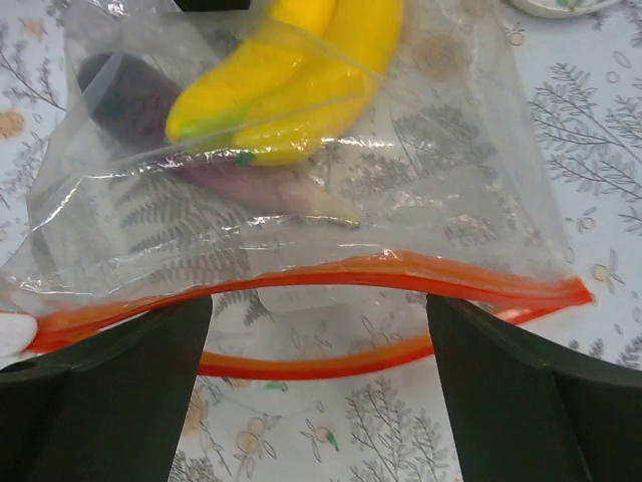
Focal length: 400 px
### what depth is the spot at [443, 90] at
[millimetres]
224

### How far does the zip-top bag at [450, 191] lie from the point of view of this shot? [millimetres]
216

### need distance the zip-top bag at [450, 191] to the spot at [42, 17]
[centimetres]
29.0

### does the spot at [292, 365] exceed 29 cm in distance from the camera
No.

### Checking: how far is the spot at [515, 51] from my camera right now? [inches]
8.7

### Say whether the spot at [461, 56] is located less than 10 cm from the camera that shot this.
No.

